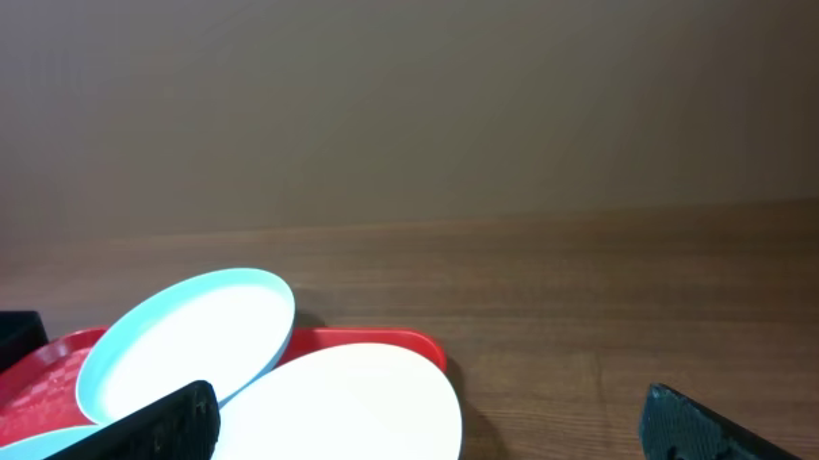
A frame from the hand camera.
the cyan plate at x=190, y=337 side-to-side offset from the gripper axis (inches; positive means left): 9
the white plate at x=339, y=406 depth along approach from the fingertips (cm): 17
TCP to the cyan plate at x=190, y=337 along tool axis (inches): 11
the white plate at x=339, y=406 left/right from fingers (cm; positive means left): 7
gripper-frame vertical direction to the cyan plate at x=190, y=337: down
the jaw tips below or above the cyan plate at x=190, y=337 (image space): below
